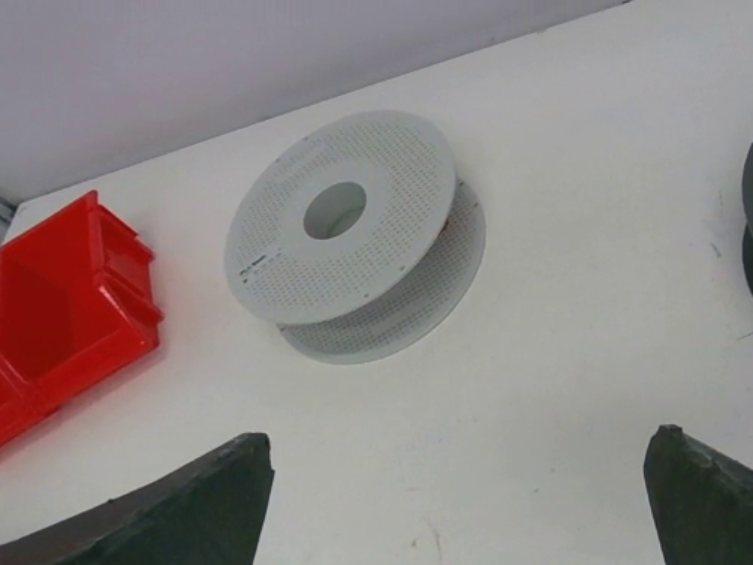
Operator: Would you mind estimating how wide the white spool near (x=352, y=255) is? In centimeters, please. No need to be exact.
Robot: My estimate is 18 centimeters.
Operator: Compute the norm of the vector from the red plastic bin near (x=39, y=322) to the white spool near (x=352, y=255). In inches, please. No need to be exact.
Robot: About 14 inches.
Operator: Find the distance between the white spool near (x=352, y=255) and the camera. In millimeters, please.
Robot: Its depth is about 459 millimeters.
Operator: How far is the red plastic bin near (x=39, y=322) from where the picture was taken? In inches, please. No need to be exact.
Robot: Roughly 24 inches.
